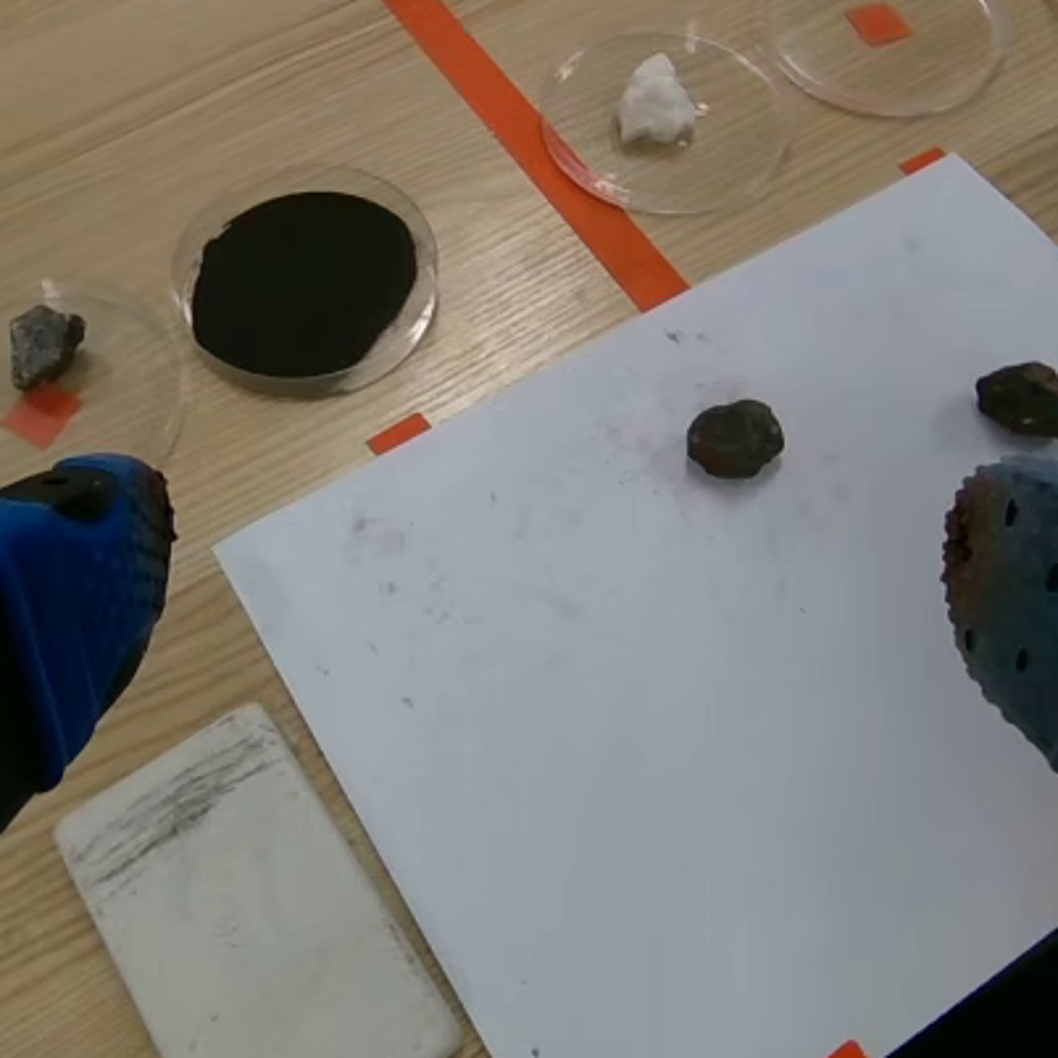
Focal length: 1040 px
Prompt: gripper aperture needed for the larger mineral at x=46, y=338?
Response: 0.8 inches

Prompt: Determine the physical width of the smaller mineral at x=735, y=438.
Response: 1.1 inches

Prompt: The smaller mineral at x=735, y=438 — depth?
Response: 12.0 inches

